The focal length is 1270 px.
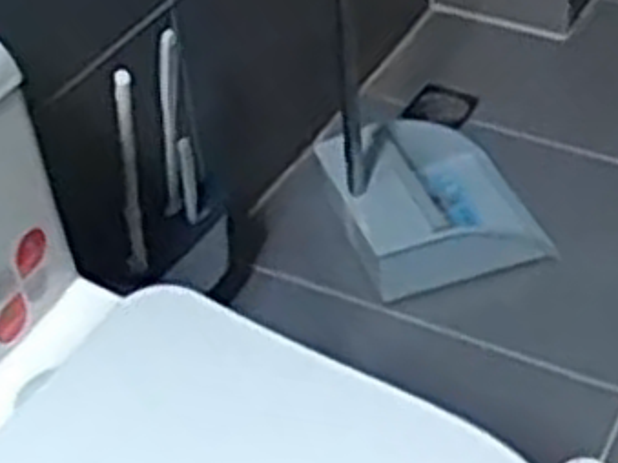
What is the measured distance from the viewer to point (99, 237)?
4.673ft

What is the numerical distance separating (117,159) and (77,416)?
48.9cm

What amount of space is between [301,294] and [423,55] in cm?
56.6

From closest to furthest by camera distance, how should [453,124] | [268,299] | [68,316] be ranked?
[68,316]
[268,299]
[453,124]

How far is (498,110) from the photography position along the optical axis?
193.0cm

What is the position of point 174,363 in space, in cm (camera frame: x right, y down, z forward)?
(-10.0, 9.8, 98.6)

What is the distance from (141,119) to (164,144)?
0.231 ft

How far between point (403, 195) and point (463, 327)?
27.7 centimetres

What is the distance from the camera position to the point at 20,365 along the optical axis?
3.517 feet

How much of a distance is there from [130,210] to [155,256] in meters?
0.090

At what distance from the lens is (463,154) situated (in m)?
1.852

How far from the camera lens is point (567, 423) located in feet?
6.040

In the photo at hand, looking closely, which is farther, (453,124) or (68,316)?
(453,124)

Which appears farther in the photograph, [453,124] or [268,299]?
[453,124]

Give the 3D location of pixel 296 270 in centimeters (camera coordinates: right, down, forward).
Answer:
(-1.5, 5.0, 167.9)

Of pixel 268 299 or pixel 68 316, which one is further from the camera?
pixel 268 299

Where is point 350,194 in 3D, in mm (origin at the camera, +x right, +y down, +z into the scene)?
(56, -50, 1688)

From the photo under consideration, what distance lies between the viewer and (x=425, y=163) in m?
1.815

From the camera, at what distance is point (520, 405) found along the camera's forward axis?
182.6 centimetres

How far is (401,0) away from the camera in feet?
6.672

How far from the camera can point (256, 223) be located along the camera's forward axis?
1.804 meters

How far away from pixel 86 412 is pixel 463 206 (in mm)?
951

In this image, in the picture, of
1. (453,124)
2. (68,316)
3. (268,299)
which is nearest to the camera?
(68,316)
